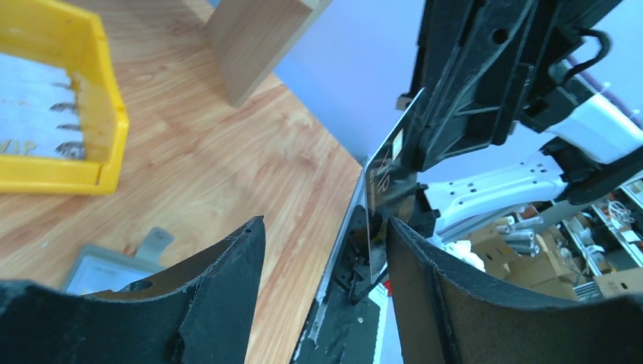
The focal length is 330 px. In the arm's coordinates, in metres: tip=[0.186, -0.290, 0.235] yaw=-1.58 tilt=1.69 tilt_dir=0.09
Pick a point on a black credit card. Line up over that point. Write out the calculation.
Black credit card: at (383, 189)
Going straight down, the gripper lands at: (140, 363)
Error right in the image ≈ 0.019 m
Error up in the image ≈ 0.018 m
Image right, in the arm's axes = (cos(yaw), sin(yaw)) = (cos(-1.58), sin(-1.58)) = (-0.009, -1.000)
Image up, in the arm's axes = (-sin(yaw), cos(yaw)) = (1.000, -0.009)
Move = error right * image right + error up * image up = 0.019 * (-0.009, -1.000) + 0.018 * (1.000, -0.009) = (0.018, -0.019) m
Target = tip + move = (0.186, -0.290) + (0.018, -0.019) = (0.204, -0.309) m
Length of the move = sqrt(0.018^2 + (-0.019)^2) = 0.026 m
Already lined up (within 0.02 m)? 0.026 >= 0.02, so no
